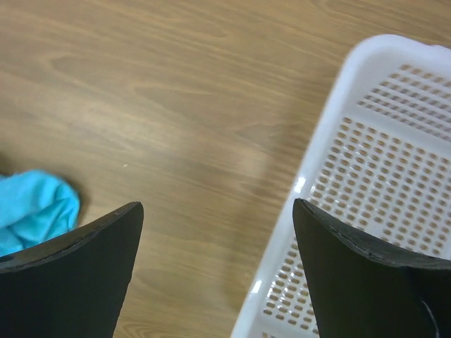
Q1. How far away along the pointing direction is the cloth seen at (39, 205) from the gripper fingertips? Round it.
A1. 0.08m

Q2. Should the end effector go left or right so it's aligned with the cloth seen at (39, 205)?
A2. Left

